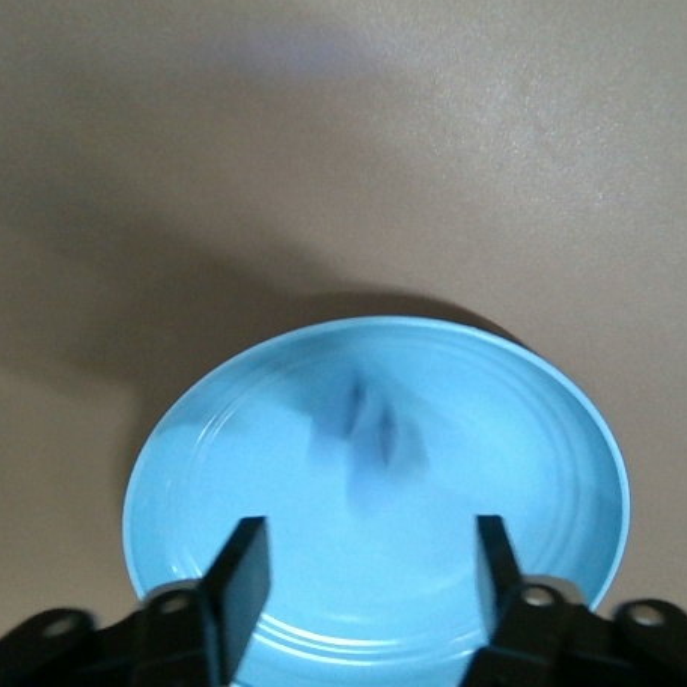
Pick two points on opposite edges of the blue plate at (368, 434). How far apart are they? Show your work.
True span: about 18.9 cm
Edges: (125, 501), (628, 501)
Apparent span = 628 - 125 = 503 px
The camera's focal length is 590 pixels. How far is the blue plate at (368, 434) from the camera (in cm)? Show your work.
Distance from the camera = focal length * true span / apparent span = 590 * 18.9 / 503 = 22.2 cm
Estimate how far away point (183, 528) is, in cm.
23.2
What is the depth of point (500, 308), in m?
0.22
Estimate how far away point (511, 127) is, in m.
0.19
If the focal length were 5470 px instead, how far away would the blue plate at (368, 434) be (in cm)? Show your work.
Distance from the camera = focal length * true span / apparent span = 5470 * 18.9 / 503 = 205.5 cm
